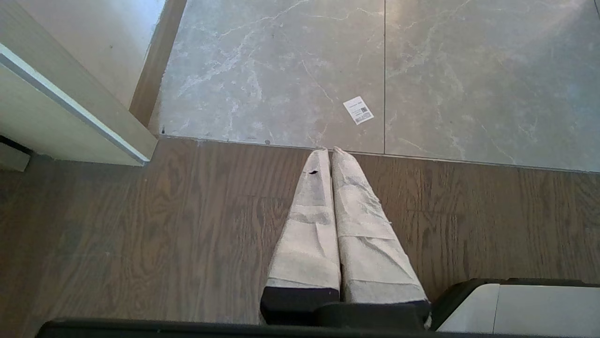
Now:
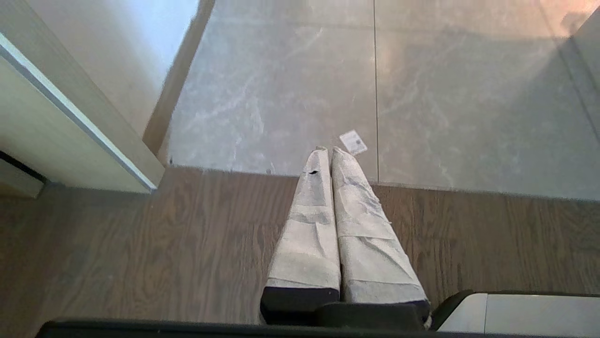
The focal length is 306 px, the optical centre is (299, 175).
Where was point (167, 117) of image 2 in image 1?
[156, 82]
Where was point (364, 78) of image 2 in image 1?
[372, 36]
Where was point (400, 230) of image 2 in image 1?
[405, 206]
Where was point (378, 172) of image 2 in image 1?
[384, 143]
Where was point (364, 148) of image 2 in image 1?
[370, 116]
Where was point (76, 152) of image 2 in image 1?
[56, 126]
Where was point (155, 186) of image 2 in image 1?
[148, 158]
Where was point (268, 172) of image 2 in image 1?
[267, 142]
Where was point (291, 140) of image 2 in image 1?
[291, 107]
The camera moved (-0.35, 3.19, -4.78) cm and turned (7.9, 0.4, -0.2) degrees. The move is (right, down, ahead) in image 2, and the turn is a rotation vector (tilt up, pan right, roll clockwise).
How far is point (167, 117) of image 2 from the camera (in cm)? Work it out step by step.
Same point in image 1: (156, 82)
Lens distortion: small
Corrected for the turn = (156, 82) rotated by (-7.9, -0.4, 0.2) degrees = (158, 126)
Parallax in x = 158 − 167 = -9 px, too small to triangulate
Depth ≈ 88.6 cm
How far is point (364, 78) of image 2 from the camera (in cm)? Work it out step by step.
Same point in image 1: (372, 36)
Lens distortion: small
Corrected for the turn = (372, 36) rotated by (-7.9, -0.4, 0.2) degrees = (367, 85)
Parallax in y = 85 − 78 = 7 px, too small to triangulate
Depth ≈ 98.2 cm
